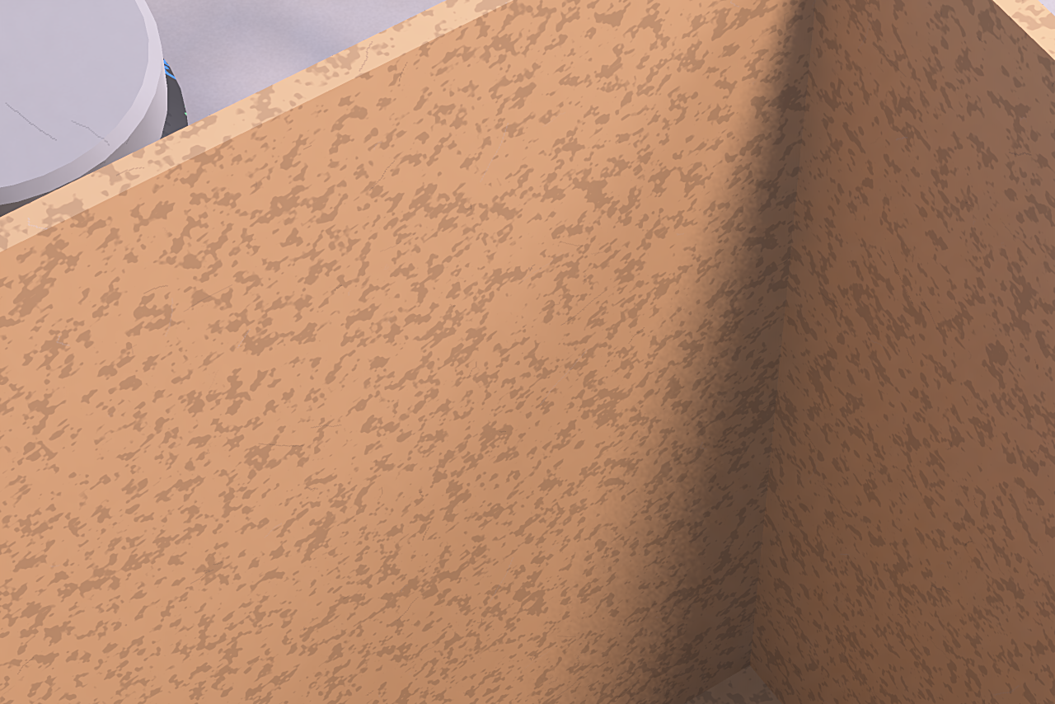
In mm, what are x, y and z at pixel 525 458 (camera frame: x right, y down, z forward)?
(0, 17, 519)

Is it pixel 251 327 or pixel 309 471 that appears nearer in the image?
pixel 251 327

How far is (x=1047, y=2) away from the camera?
0.733 m

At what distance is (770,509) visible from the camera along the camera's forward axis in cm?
57.9

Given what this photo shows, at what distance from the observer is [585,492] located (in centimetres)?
53.8

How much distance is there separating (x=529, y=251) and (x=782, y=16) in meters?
0.051

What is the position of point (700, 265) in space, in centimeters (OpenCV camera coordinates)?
(2.7, -1.4, 50.9)

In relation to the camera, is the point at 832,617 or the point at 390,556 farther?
the point at 832,617

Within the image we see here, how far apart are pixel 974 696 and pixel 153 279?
18.0 cm

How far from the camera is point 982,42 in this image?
17.31 inches

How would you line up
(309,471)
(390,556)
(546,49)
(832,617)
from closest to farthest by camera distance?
(546,49) → (309,471) → (390,556) → (832,617)

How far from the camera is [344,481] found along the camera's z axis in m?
0.492

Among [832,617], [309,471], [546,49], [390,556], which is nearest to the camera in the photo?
[546,49]

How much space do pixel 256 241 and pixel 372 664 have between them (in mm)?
121

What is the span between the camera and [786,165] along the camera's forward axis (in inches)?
19.80

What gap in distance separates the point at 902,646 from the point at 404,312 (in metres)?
0.133

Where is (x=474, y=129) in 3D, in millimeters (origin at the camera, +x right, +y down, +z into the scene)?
(-7, -31, 448)

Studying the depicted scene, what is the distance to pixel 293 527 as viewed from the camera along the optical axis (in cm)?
49.2

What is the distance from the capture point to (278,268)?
0.444m

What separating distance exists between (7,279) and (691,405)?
0.521 ft

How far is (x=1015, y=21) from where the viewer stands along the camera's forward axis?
430 mm

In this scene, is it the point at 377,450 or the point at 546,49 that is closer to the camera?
the point at 546,49

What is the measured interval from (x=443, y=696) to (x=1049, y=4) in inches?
10.18
